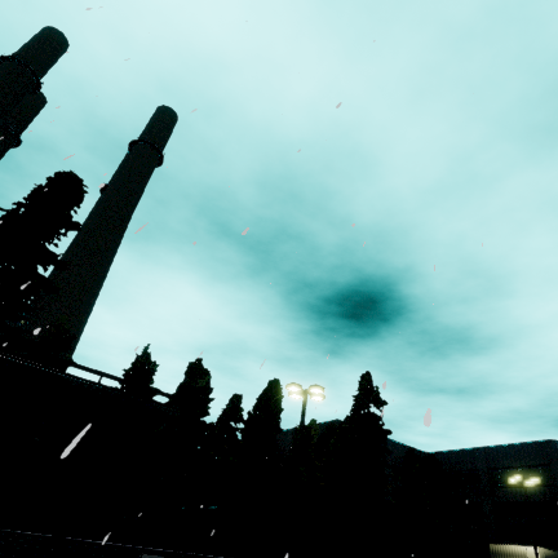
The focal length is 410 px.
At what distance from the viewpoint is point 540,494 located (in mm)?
41012

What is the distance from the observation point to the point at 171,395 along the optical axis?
1155 cm

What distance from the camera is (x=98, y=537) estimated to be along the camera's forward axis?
927 centimetres

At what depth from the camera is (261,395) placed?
3912cm

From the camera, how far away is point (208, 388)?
4052 centimetres

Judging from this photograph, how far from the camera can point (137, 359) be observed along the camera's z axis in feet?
147

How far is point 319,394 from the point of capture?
78.2 feet

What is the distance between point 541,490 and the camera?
4107 cm

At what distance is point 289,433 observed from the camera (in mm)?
52066

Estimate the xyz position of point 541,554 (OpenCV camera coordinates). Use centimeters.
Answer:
(2127, 2226, 3279)
